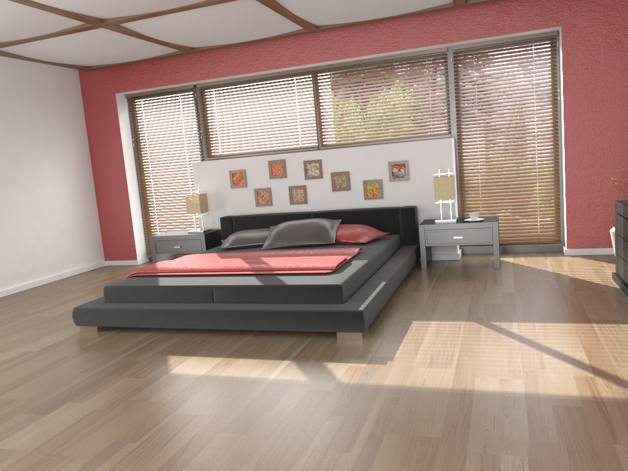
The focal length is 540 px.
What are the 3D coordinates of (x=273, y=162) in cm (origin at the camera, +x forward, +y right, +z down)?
(590, -44, -79)

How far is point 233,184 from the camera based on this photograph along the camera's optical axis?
20.0ft

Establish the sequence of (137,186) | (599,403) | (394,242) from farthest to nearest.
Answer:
(137,186) > (394,242) > (599,403)

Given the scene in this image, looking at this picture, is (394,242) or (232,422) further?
(394,242)

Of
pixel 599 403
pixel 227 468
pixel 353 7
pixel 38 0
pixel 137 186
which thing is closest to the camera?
pixel 227 468

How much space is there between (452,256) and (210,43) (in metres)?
3.23

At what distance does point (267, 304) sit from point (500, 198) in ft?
9.87

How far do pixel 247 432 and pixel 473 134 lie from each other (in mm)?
4140

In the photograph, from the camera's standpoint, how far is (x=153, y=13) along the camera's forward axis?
4.32 metres

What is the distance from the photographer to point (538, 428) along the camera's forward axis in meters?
2.09

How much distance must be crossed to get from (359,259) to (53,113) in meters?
4.25

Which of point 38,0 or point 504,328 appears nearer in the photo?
point 504,328

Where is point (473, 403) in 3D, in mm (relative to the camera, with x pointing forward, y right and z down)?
(2341, 688, 722)

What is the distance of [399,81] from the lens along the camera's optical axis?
5620 mm

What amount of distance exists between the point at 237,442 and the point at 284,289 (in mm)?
1447

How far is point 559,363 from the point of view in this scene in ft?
8.78

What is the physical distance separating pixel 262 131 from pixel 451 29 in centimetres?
229

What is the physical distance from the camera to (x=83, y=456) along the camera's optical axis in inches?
85.6

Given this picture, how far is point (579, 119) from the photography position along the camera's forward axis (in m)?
4.97

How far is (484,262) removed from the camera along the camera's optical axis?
5198 mm

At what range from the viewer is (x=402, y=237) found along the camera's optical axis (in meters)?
5.38

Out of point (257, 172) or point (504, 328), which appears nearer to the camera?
point (504, 328)

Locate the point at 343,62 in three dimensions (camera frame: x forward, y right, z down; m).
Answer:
(5.75, 0.31, -1.82)
